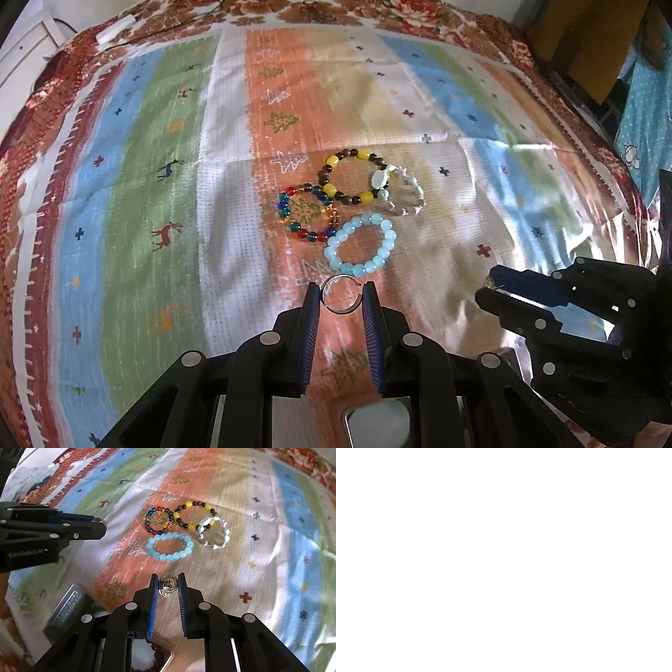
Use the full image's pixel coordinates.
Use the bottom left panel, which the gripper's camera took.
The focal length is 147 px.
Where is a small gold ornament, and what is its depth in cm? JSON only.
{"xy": [168, 586], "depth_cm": 12.2}
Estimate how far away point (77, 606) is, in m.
0.156
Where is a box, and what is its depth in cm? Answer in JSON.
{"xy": [69, 609], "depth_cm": 14.4}
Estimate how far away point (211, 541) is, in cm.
24.8
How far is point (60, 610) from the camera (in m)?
0.132
